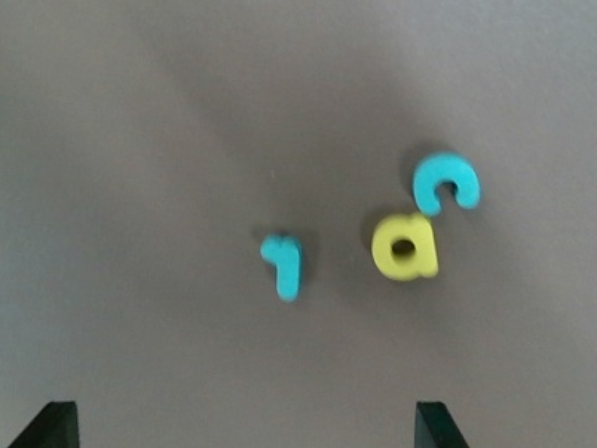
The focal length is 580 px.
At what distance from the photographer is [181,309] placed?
0.864 ft

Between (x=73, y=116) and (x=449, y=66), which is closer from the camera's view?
(x=449, y=66)

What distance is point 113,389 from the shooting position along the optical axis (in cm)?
28.6

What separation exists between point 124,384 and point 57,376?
0.035 meters

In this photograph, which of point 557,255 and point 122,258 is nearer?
point 557,255

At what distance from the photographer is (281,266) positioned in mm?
242

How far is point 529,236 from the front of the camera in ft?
0.753

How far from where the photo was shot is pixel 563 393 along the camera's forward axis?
0.829 feet

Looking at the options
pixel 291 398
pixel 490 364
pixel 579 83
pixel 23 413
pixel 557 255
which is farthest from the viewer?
pixel 23 413

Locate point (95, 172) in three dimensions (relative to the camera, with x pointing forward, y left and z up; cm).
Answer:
(24.4, 8.7, 2.2)

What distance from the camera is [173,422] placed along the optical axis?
0.946 ft

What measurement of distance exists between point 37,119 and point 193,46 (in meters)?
0.077

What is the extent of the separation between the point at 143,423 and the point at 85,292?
0.247 feet

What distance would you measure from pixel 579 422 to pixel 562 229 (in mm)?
92

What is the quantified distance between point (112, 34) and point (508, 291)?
190 millimetres

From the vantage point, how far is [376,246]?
23.4cm

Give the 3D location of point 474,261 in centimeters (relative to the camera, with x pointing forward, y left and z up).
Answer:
(23.6, -7.1, -1.5)

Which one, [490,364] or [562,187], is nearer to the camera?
[562,187]

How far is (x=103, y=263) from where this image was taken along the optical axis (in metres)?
0.260

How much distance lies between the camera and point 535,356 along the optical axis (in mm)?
248

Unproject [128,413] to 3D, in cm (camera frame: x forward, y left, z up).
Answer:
(29.0, 8.5, -9.5)

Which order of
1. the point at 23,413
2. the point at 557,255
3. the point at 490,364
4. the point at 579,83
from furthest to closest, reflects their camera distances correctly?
the point at 23,413, the point at 490,364, the point at 557,255, the point at 579,83

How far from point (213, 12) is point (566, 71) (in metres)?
0.131
